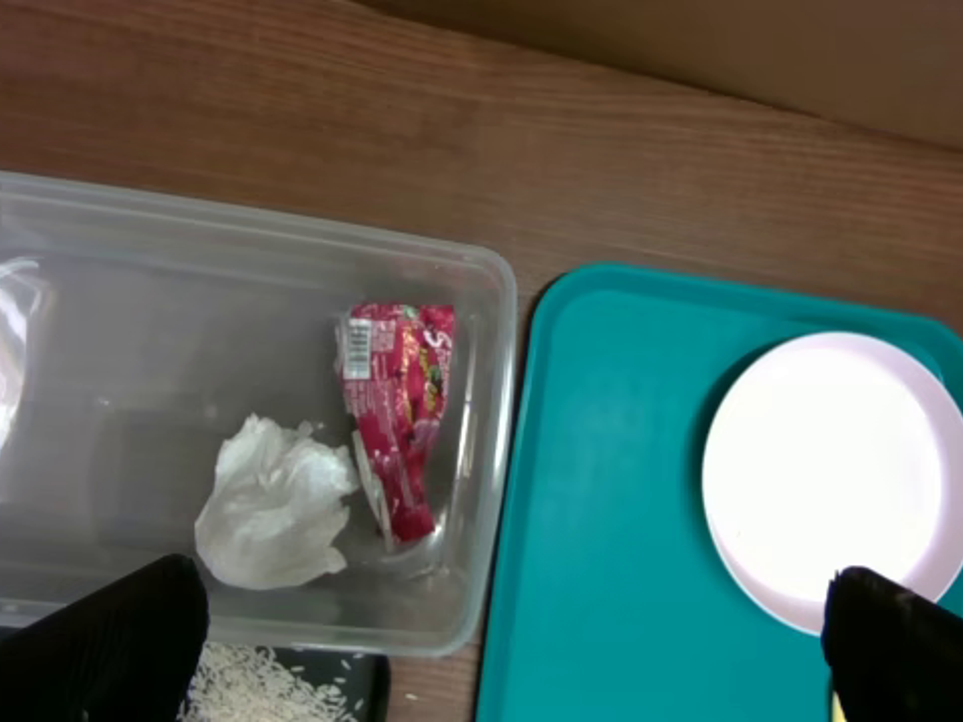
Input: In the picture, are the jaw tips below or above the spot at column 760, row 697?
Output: Above.
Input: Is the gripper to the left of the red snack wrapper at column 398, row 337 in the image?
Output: No.
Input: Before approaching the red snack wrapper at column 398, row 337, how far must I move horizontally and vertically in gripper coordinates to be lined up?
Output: Left 0.068 meters / down 0.079 meters.
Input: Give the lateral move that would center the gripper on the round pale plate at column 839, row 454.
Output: Right 0.211 meters.
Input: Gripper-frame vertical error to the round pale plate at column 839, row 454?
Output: Down 0.169 meters.
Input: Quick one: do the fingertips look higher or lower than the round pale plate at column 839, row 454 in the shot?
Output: Lower.
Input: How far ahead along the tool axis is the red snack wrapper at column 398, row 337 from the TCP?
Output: 0.269 meters.
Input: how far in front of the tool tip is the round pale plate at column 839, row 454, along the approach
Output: 0.285 meters.
